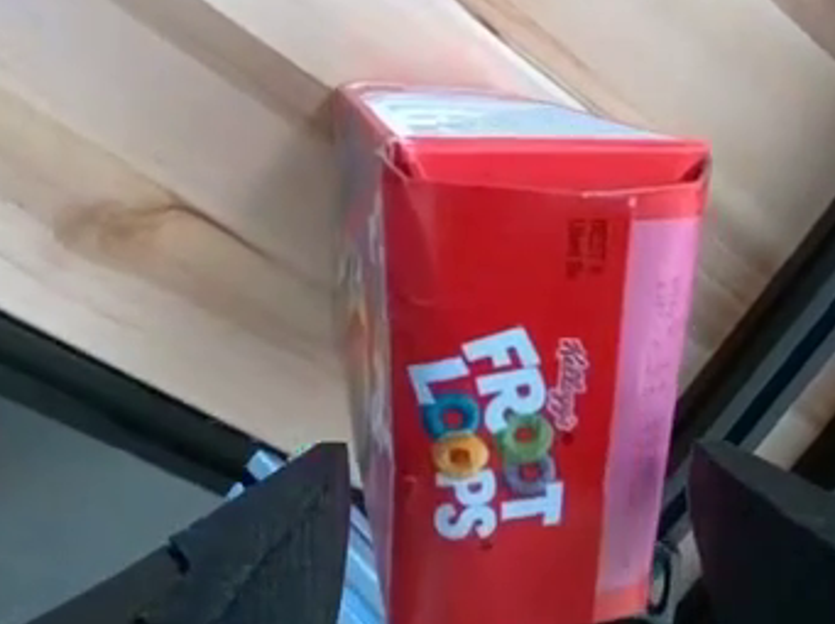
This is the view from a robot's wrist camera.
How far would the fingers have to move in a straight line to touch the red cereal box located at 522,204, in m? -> 0.037 m
